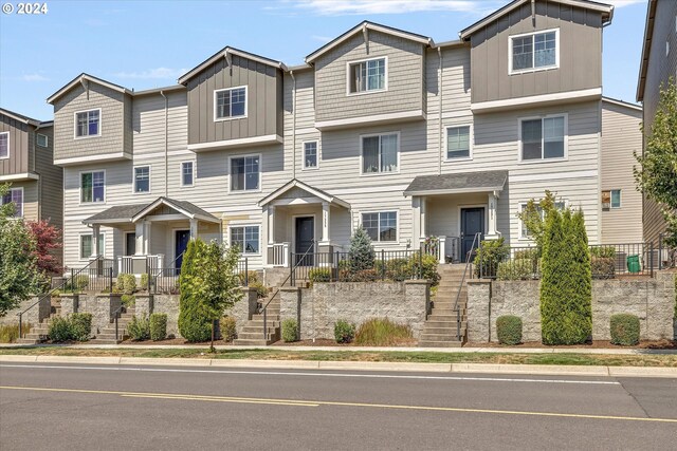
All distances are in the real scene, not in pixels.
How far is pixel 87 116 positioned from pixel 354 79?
14711mm

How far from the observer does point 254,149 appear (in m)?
30.3

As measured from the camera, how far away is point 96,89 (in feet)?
109

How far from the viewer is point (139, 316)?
25469mm

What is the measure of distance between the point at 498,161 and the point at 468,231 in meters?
3.06

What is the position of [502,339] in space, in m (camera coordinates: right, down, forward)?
(4.84, 3.36, 19.25)

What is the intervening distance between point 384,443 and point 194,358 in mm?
11823

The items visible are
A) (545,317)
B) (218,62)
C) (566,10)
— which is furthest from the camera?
(218,62)

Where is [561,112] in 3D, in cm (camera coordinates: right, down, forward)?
(840, -427, 2472)

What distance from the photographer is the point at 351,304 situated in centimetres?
2200

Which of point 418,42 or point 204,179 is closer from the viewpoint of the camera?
point 418,42

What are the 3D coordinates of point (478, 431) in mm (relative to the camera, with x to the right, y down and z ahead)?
(1831, 2694, 8555)

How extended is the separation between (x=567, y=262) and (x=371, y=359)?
6.34 meters

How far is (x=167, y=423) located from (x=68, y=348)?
15.6m

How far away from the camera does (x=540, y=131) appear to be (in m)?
25.2

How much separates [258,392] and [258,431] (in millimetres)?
3521

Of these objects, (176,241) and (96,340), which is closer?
(96,340)

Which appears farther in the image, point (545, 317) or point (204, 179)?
point (204, 179)

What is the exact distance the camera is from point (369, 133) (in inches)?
1101

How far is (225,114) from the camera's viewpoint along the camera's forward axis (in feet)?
98.7

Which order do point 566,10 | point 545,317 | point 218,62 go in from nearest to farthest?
1. point 545,317
2. point 566,10
3. point 218,62

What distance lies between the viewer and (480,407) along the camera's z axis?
33.7ft

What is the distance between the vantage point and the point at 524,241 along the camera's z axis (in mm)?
24734
